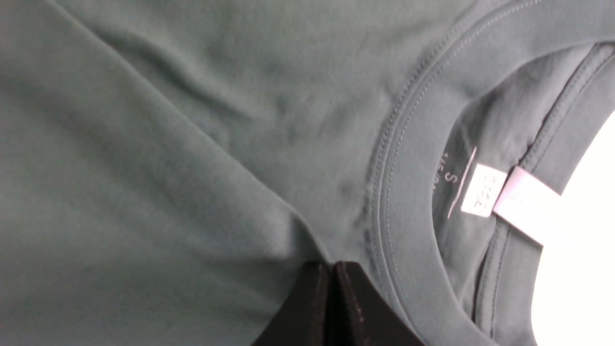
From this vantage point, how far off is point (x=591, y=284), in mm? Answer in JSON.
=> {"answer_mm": 211}
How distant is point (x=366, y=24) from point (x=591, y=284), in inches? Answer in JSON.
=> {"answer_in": 6.6}
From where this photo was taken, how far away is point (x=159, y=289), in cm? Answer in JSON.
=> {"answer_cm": 13.9}
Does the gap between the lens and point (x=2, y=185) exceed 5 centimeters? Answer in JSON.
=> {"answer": true}
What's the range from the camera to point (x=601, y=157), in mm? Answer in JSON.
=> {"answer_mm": 193}
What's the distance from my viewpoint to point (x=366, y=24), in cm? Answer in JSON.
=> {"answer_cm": 14.8}
